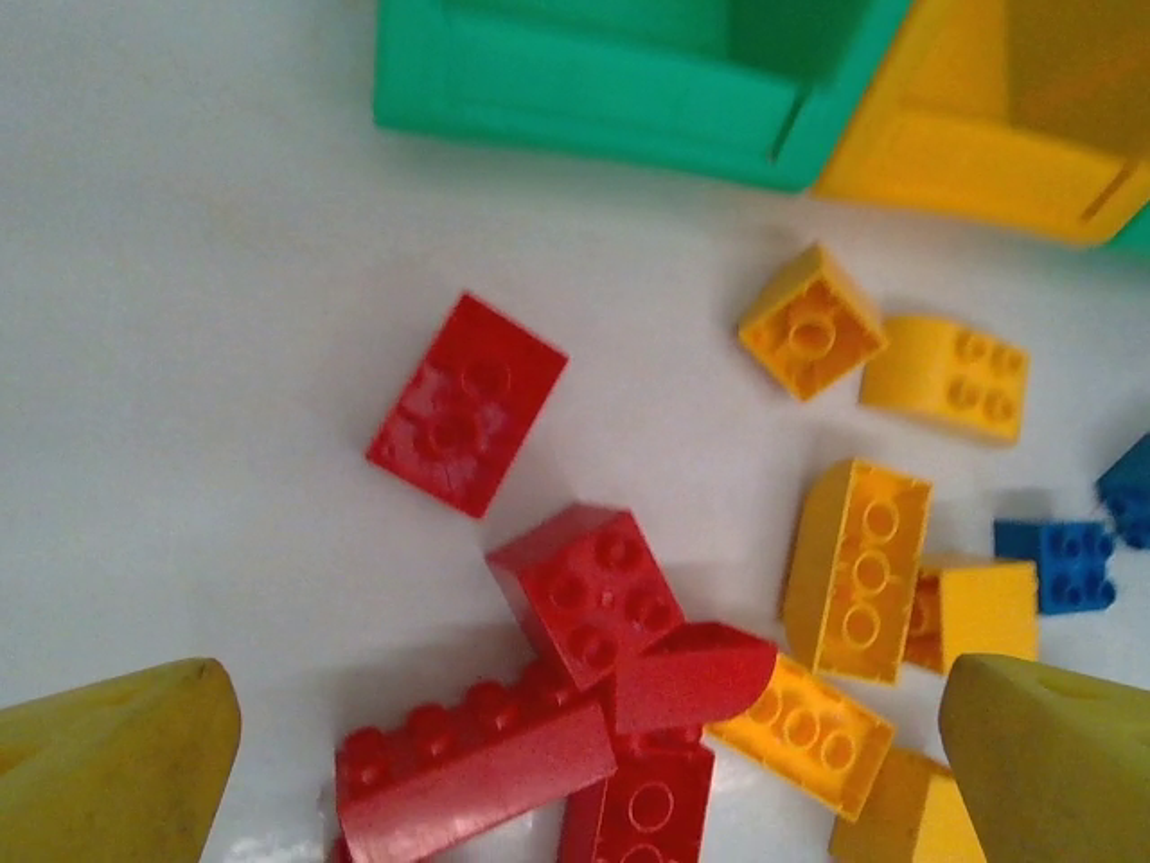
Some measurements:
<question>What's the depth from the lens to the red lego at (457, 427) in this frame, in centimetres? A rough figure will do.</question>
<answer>Approximately 17 centimetres</answer>
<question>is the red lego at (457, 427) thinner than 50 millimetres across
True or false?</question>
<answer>True</answer>
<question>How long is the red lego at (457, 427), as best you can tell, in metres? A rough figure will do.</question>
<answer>Approximately 0.05 metres</answer>
